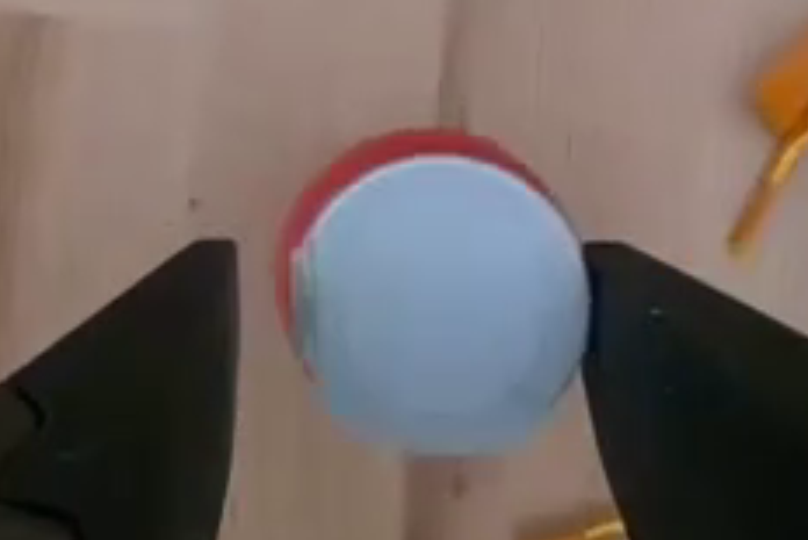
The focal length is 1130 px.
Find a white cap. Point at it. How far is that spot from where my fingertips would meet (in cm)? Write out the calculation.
Where the fingertips would meet: at (416, 302), depth ≈ 11.0 cm
White cap: at (433, 304), depth ≈ 10.1 cm
Ahead = object depth − fingertip depth = 10.1 − 11.0 = -0.9 cm
Right of the fingertips ≈ 0.1 cm
Down from the fingertips ≈ -0.1 cm
Total distance = √(ahead² + right² + down²) = √((-0.9)² + 0.1² + (-0.1)²) = 0.9 cm
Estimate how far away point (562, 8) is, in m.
0.202
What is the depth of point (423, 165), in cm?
10.3
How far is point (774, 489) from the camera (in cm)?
7.0
